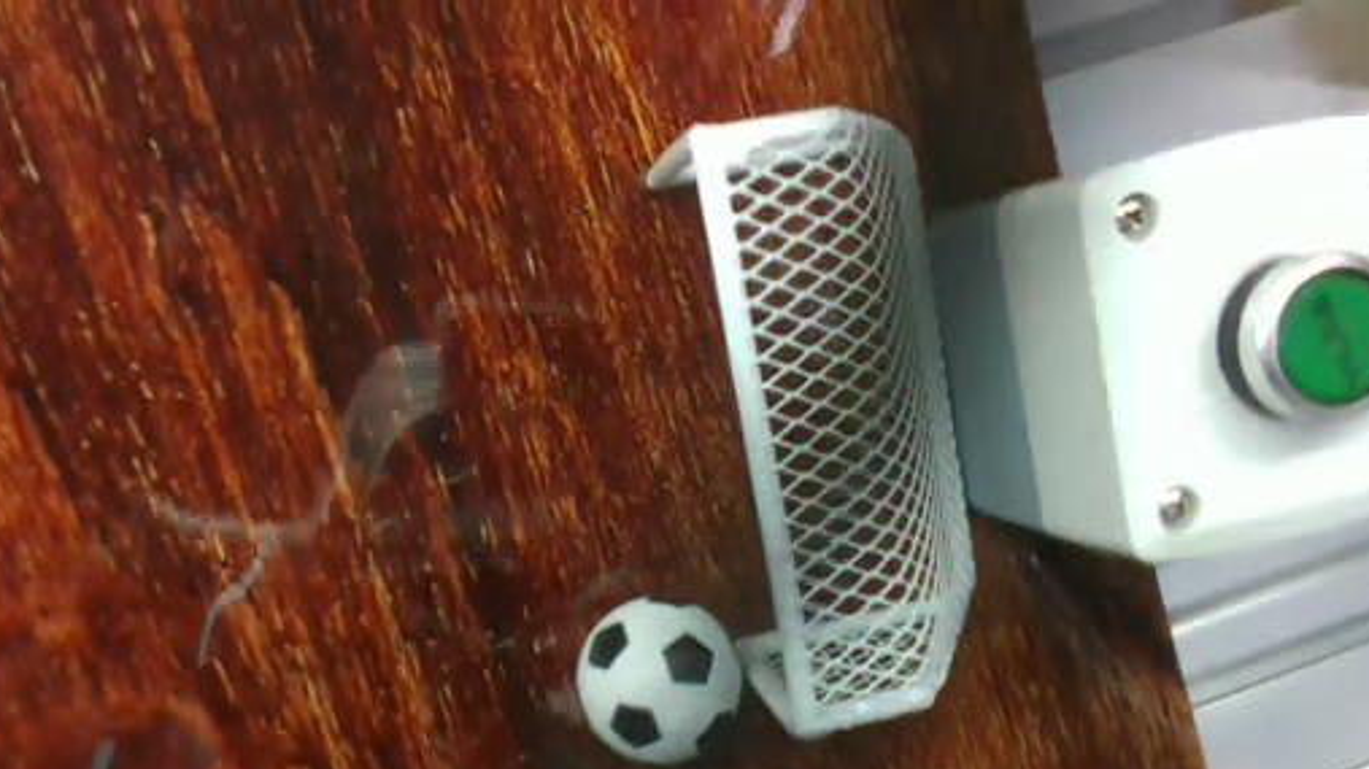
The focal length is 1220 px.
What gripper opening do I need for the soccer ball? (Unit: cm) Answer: 3.4 centimeters
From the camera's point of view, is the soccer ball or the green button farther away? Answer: The soccer ball
